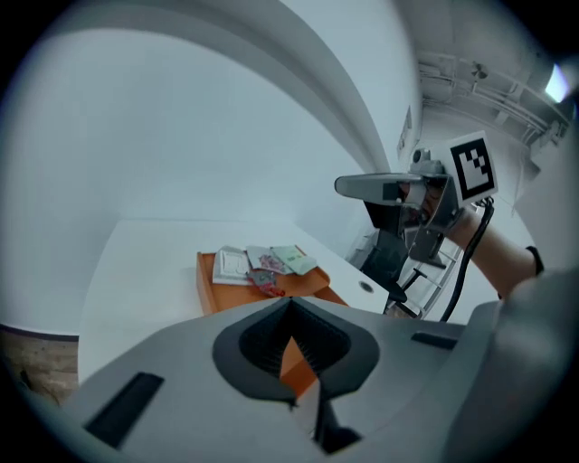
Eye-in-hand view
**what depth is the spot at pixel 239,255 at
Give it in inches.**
9.6 in.

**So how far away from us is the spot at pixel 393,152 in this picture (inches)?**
40.1 in.

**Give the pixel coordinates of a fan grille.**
Not in the image.

